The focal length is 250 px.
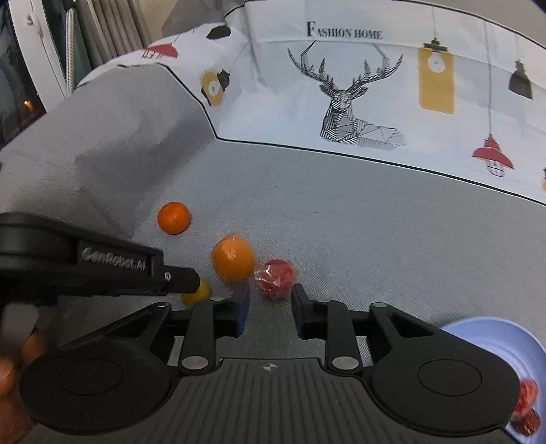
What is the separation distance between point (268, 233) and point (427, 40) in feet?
1.310

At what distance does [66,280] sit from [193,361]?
6.4 centimetres

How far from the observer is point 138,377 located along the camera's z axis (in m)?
0.047

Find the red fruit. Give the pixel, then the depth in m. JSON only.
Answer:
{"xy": [276, 279], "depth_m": 0.198}

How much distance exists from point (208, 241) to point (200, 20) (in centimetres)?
56.6

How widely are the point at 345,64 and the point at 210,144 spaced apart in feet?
0.854

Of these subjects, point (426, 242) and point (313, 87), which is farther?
point (313, 87)

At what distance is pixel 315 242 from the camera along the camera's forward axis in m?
0.242

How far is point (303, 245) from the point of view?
0.241m

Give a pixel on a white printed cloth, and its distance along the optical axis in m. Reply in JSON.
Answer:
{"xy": [358, 85], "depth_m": 0.349}

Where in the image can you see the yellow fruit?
(196, 296)

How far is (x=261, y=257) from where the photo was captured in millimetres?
239

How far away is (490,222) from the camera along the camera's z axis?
214 mm

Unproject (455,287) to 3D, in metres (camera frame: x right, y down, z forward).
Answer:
(0.168, 0.054, 0.183)

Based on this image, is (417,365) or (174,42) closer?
(417,365)

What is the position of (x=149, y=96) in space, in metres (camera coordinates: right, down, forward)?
(-0.148, -0.161, 0.259)

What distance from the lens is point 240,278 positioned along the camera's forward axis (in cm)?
21.4

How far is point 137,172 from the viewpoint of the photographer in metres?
0.259

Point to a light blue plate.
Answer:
(485, 336)

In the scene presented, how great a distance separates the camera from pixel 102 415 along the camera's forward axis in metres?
0.033

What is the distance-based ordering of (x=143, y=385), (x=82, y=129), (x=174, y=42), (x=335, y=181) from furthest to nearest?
(x=174, y=42)
(x=335, y=181)
(x=82, y=129)
(x=143, y=385)
